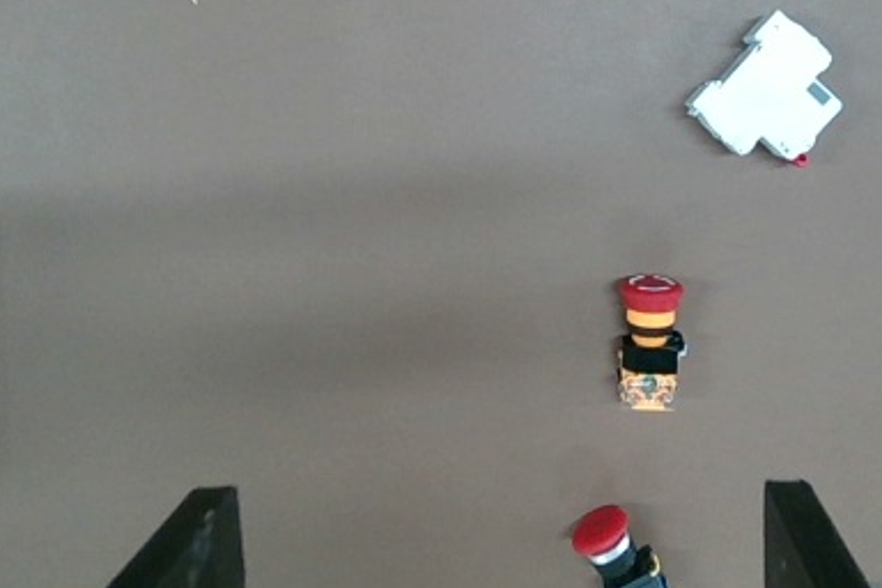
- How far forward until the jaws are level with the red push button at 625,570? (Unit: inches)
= 14.3
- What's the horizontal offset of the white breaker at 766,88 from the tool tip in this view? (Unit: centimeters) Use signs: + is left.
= -13.1
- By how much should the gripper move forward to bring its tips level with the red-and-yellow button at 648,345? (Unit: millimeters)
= 362
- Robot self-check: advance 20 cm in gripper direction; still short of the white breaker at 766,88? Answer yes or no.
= yes
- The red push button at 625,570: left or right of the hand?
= right
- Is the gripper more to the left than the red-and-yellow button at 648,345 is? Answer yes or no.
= yes
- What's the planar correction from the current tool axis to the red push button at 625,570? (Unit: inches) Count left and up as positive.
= [-2.1, -9.0]
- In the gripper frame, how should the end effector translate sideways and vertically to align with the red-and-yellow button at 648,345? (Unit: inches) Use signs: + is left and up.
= [-2.6, -3.3]
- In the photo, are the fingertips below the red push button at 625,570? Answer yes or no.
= no
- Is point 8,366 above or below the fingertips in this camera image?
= above
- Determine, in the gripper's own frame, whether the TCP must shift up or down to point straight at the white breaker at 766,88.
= up
